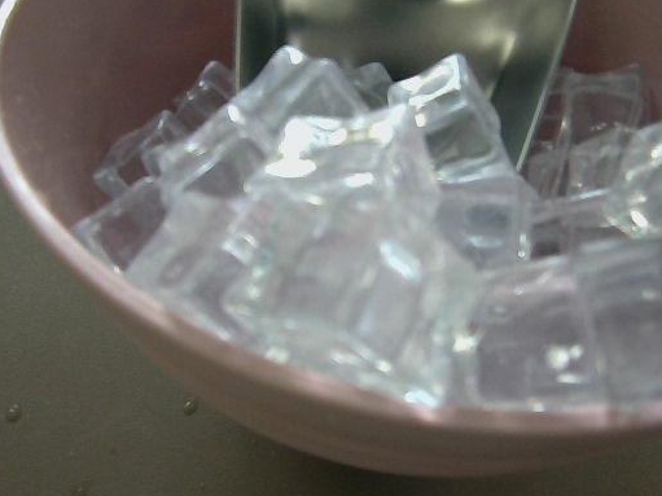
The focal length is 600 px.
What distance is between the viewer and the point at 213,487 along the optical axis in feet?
0.633

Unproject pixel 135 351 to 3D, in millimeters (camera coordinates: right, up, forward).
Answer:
(-69, -36, 212)

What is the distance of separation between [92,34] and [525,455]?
0.150 metres

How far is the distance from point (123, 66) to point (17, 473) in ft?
0.436

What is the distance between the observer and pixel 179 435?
0.200m

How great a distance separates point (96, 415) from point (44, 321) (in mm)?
40

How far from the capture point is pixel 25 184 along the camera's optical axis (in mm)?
115

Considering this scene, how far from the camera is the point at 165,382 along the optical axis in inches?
8.17

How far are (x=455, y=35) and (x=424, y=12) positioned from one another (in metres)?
0.012

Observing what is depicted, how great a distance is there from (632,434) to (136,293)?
0.080 m

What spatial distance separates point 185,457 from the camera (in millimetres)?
197

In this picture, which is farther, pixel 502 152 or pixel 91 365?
pixel 91 365

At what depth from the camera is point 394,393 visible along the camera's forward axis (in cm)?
14.1

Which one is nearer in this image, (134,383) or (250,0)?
(250,0)

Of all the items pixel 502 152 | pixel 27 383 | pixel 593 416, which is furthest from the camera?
pixel 27 383

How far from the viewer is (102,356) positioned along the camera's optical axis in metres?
0.211

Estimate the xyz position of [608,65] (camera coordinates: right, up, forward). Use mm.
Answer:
(90, 59, 195)

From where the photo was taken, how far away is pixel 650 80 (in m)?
0.187

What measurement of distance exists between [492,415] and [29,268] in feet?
0.633

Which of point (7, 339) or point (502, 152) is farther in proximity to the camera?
point (7, 339)

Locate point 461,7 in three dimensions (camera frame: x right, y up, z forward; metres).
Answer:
(0.041, 0.076, 0.191)

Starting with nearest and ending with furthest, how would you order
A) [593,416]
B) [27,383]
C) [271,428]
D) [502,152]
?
[593,416] < [271,428] < [502,152] < [27,383]

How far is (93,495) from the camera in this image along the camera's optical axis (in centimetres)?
19.1
